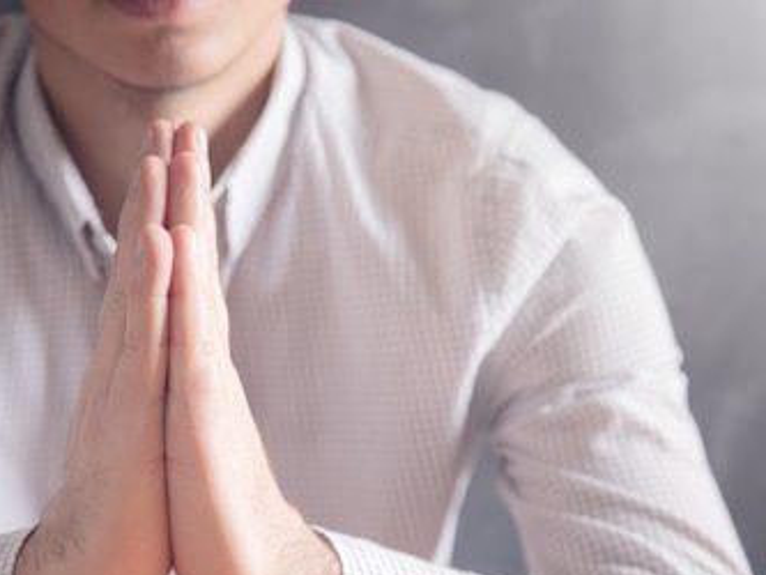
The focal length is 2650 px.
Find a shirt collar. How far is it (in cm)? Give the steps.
Pixel: (228, 189)
Edges: (37, 178), (281, 155)
Span in pixels = sqrt((281 - 37)^2 + (178 - 155)^2) = 245 px
True span: about 12.0 cm
Depth = focal length * true span / span in pixels = 2650 * 12.0 / 245 = 129.8 cm
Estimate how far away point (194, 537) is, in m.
1.056
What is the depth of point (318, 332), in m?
1.299
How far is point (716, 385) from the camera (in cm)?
149.4
